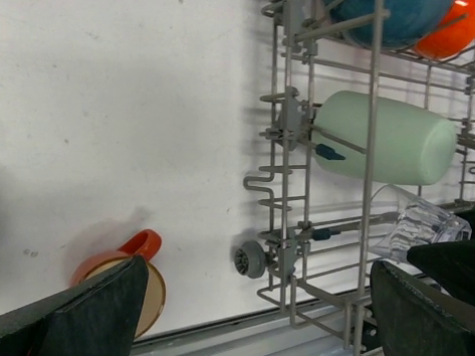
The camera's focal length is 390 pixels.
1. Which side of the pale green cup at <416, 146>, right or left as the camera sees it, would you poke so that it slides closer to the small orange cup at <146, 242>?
right
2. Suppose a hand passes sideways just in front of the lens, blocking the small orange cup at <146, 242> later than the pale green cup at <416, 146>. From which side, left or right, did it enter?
right
